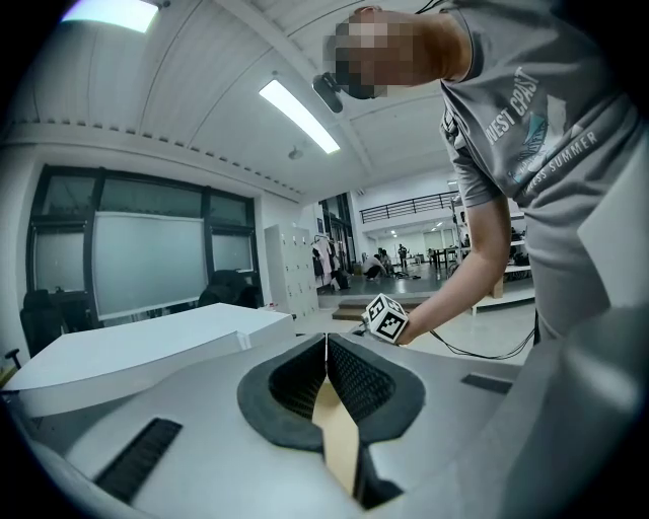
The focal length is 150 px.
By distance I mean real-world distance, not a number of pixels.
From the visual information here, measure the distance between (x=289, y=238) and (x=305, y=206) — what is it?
1534mm

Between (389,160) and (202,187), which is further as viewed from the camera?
(389,160)

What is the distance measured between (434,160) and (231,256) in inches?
168.79

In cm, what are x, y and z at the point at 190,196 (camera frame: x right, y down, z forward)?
(-228.3, -105.3, 196.4)

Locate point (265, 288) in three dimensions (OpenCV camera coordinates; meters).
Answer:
(-1.183, 0.577, 2.823)

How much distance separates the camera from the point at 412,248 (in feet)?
17.307

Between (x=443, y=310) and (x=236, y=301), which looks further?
(x=236, y=301)

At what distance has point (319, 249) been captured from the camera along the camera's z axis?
13.154 ft

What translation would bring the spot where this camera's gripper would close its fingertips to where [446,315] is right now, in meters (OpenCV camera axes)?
(0.270, 0.079, 0.179)

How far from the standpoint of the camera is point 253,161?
2.231m

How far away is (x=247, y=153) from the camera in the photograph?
79.09 inches

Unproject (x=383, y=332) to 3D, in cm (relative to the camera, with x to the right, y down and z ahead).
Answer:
(12.6, 16.3, 30.5)

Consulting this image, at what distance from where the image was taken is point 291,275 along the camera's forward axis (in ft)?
8.866

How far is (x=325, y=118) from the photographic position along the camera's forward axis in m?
1.576

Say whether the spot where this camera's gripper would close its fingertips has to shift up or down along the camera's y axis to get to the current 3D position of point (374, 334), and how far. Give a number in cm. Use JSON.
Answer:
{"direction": "down", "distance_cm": 11.1}

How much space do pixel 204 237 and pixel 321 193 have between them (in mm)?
2690

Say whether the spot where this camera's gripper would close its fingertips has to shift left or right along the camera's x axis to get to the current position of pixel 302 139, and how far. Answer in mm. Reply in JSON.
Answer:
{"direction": "left", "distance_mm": 363}

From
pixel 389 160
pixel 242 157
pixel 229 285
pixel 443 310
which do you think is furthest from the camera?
pixel 389 160

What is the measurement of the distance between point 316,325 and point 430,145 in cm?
389.9

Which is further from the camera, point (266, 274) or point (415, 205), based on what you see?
point (415, 205)

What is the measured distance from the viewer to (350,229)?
530.0cm

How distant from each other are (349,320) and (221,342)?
109.29 inches

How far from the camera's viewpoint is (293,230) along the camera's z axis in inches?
113.20

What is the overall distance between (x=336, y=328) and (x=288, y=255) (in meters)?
1.512

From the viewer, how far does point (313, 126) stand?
1.349 m

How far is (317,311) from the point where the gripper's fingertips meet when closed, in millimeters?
3335

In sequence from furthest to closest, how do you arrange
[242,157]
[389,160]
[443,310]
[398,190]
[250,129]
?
[398,190] > [389,160] > [242,157] > [250,129] > [443,310]
